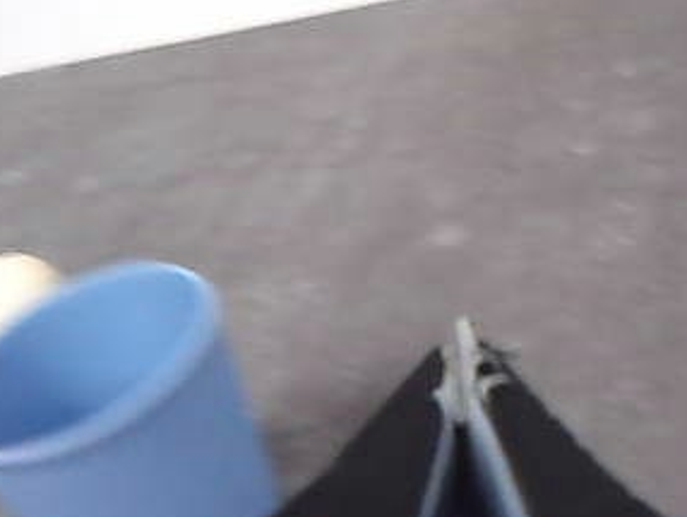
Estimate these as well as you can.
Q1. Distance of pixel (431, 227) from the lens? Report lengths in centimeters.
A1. The camera is 52.4 centimeters from pixel (431, 227).

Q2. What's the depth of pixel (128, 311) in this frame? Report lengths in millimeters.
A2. 369 millimeters or so.

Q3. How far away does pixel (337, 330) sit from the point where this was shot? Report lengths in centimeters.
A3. I'd estimate 48.2 centimeters.

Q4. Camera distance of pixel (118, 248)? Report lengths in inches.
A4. 24.3 inches, roughly.

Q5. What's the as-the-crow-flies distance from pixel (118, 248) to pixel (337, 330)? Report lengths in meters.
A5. I'd say 0.185 meters.

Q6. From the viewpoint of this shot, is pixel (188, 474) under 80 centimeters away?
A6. Yep

